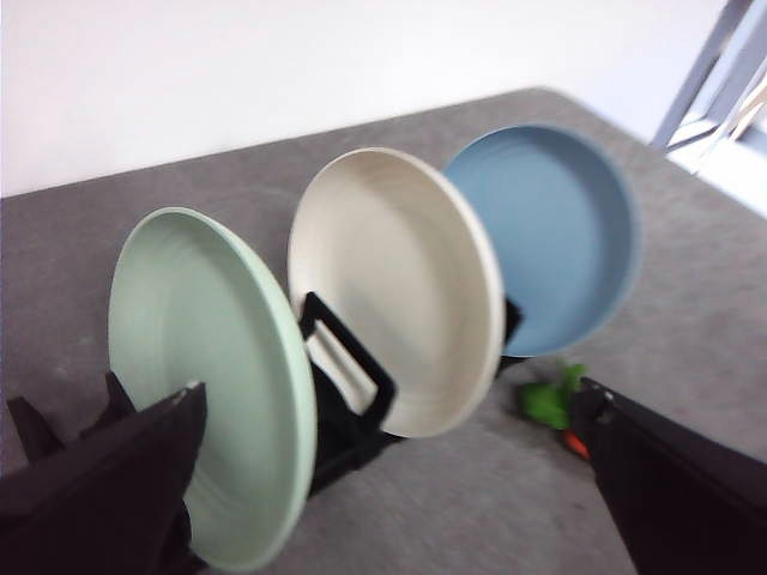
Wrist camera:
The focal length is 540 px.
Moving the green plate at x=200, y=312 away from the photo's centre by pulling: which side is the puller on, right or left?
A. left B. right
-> A. left
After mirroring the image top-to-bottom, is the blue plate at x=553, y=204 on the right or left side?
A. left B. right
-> B. right
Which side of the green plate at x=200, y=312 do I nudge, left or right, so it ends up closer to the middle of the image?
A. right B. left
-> B. left
